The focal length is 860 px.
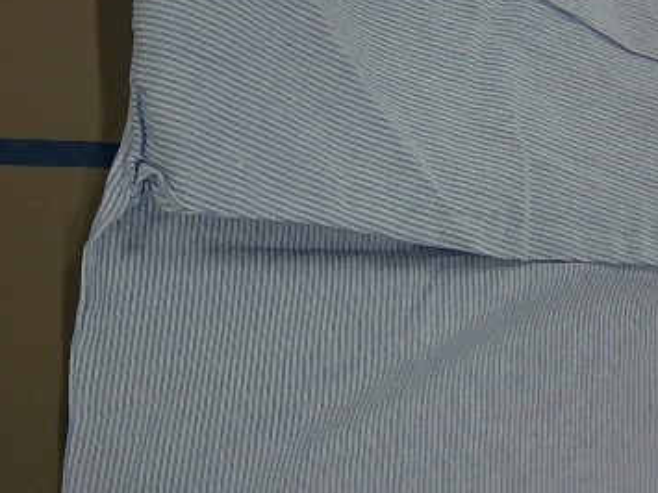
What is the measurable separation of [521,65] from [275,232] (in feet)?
0.452

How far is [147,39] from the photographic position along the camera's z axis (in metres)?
0.306

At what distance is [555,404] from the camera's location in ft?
1.184

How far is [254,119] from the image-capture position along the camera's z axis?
315 millimetres

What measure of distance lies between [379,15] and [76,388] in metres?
0.194

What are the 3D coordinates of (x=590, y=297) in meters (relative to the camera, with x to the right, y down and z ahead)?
(0.110, 0.021, 0.374)

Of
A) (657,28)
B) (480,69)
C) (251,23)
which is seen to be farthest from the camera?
(657,28)

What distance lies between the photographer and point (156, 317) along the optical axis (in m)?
0.313

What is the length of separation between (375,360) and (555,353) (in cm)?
8.0

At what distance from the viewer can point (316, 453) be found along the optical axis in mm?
326

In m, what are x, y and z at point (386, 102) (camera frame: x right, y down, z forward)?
(0.023, -0.058, 0.348)

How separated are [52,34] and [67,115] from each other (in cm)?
3.2

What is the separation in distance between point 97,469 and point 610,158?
25.1cm

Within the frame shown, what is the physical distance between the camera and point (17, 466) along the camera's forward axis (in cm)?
29.2

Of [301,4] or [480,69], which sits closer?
[301,4]

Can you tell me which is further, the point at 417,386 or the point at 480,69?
the point at 480,69

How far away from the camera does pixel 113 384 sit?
1.002 ft

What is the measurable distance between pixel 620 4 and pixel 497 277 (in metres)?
0.152

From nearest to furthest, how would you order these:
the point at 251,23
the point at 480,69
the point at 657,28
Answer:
the point at 251,23, the point at 480,69, the point at 657,28

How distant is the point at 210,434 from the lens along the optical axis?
0.315 metres

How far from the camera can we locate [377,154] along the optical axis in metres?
0.339

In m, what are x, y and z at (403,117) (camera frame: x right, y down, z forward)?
(0.030, -0.053, 0.351)

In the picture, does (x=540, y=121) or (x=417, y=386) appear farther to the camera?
(x=540, y=121)
